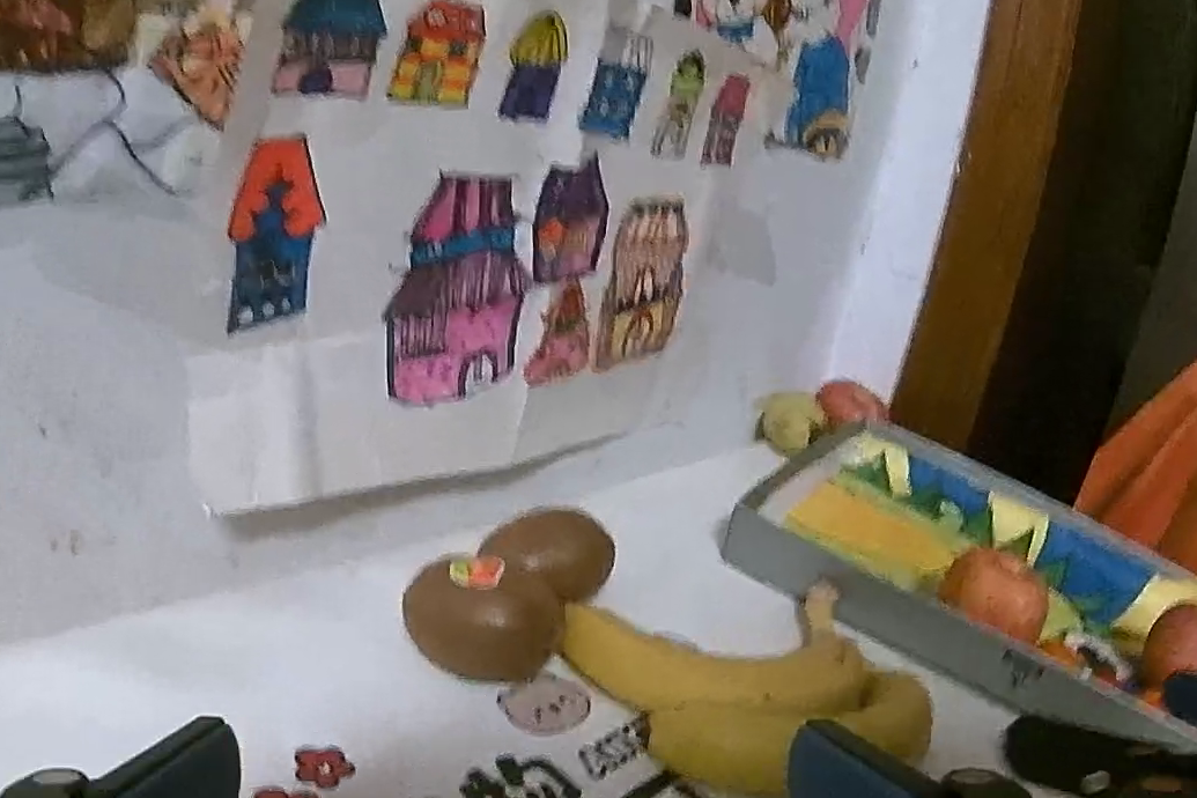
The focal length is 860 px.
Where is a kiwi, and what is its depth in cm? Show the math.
Pixel: (560, 547)
Opposite edges: (511, 520), (607, 577)
Span in the image = sqrt((607 - 511)^2 + (577 - 520)^2) = 112 px
Physical span ≈ 5.2 cm
Distance = focal length * physical span / span in the image = 860 * 5.2 / 112 = 39.9 cm
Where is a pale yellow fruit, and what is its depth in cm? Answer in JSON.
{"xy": [643, 667], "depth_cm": 34.5}
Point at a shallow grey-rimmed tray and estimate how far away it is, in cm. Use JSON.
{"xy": [920, 626], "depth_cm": 41.3}
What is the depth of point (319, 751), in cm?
30.1
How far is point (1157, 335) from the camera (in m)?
0.67
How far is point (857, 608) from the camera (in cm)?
43.7
